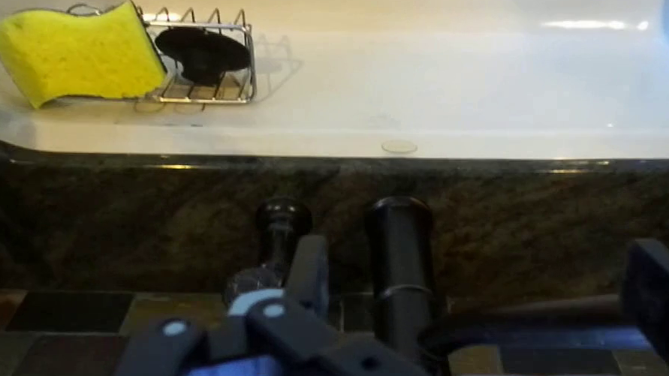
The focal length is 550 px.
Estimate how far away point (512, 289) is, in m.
0.537
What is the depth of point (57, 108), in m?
0.476
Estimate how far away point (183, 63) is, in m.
0.487
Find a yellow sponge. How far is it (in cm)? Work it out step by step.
Location: (73, 55)
Opposite edges: (2, 62), (151, 45)
Apparent size = √((151 - 2)² + (62 - 45)²) = 150 px
Actual size ≈ 11.9 cm
Distance from the camera = focal length × actual size / apparent size = 550 × 11.9 / 150 = 43.6 cm
